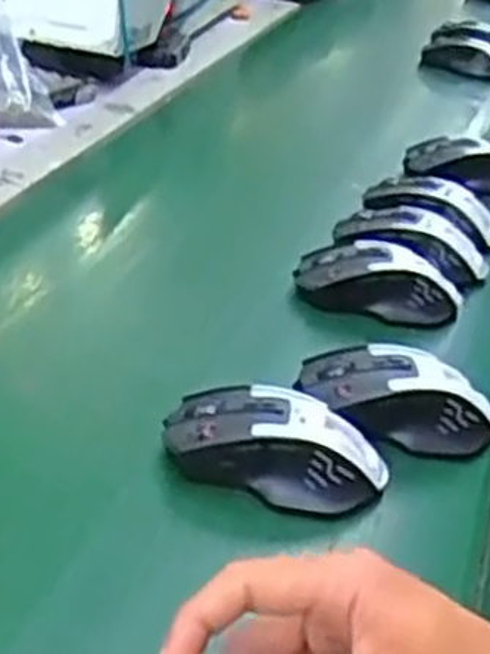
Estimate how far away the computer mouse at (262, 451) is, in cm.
54.4
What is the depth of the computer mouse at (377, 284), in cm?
72.6
